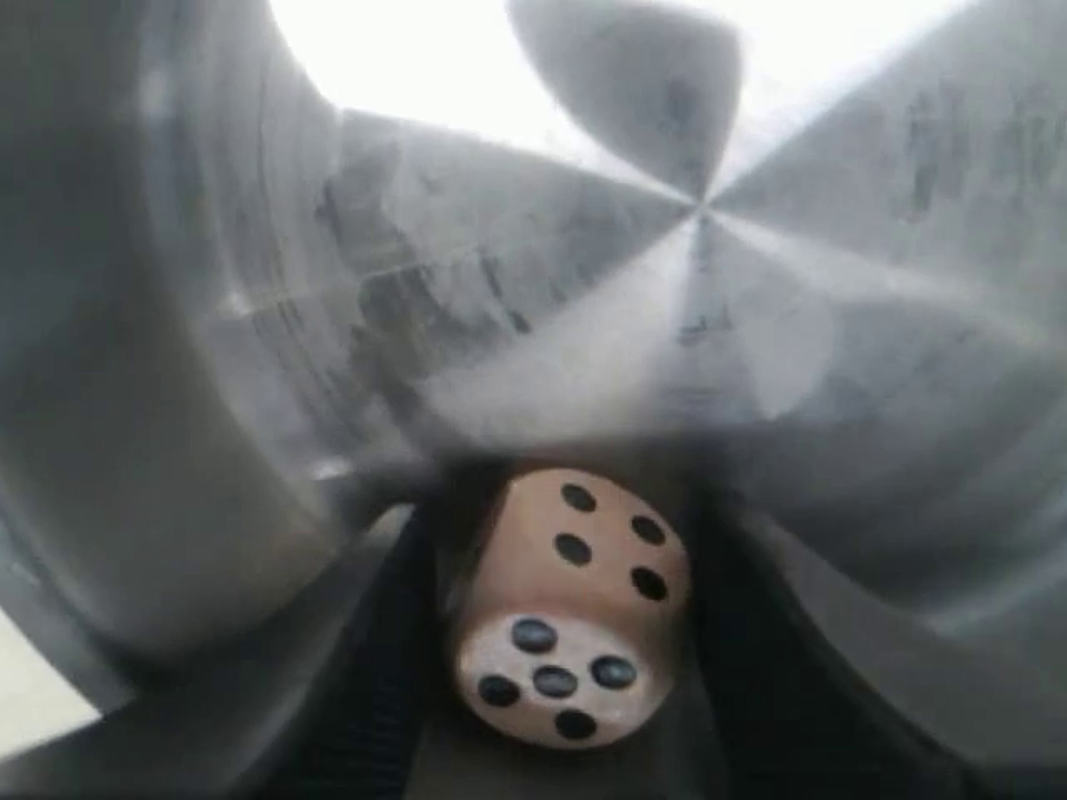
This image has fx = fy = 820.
In the real world, how wide is the die?
Answer:
3.1 centimeters
What depth would a depth sensor at the camera report for the die?
Answer:
10.4 centimeters
